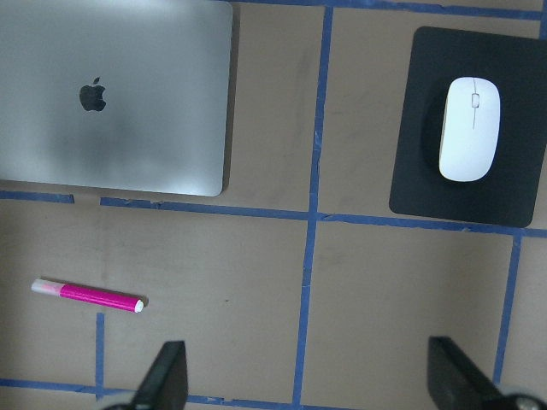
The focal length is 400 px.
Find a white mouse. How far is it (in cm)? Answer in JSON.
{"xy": [472, 110], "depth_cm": 42.0}
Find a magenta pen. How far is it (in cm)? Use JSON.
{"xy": [103, 298], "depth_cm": 47.3}
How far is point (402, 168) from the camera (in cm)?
45.2
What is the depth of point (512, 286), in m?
0.46
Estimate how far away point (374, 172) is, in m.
0.45
